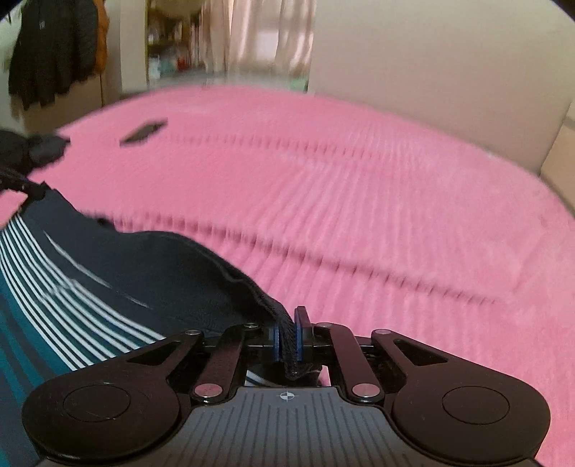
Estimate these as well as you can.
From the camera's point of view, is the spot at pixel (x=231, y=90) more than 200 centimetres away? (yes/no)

no

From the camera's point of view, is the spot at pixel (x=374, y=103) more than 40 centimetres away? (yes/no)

yes

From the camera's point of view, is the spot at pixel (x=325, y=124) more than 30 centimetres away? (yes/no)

yes

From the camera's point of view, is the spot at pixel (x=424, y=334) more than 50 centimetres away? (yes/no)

no

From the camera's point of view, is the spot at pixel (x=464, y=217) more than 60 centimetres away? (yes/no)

no

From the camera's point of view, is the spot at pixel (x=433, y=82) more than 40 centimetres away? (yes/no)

yes

